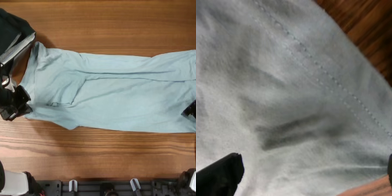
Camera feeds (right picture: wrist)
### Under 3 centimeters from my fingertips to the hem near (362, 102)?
no

